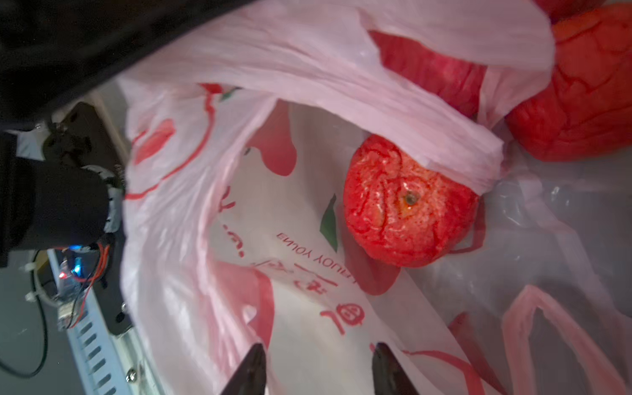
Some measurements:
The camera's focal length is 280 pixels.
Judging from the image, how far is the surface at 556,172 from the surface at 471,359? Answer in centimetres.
roughly 10.8 centimetres
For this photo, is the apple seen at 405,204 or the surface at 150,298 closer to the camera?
the surface at 150,298
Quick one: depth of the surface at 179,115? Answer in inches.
roughly 4.0 inches
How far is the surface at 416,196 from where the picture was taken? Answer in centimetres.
roughly 12.3 centimetres
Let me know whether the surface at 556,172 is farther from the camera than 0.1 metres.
yes
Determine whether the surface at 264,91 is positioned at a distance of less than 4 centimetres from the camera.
no
